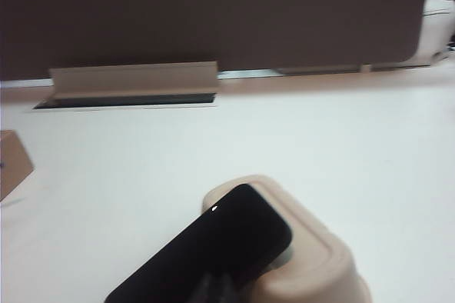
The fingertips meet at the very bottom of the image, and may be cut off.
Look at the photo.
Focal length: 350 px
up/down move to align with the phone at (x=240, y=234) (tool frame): down 12 cm
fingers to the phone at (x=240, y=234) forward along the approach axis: 14 cm
